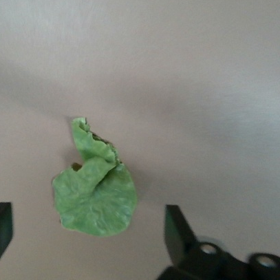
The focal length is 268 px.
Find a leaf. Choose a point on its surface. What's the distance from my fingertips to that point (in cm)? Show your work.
Where the fingertips would meet: pixel (89, 218), depth: about 16.4 cm
Leaf: pixel (93, 190), depth: about 31.2 cm
Ahead = object depth - fingertip depth = 31.2 - 16.4 = 14.8 cm
Right of the fingertips: about -0.4 cm
Down from the fingertips: about 2.3 cm
Total distance = sqrt(ahead^2 + right^2 + down^2) = sqrt(14.8^2 + (-0.4)^2 + 2.3^2) = 15.0 cm
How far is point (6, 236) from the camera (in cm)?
14.4
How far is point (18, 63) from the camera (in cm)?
29.3
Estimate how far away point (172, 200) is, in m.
0.321
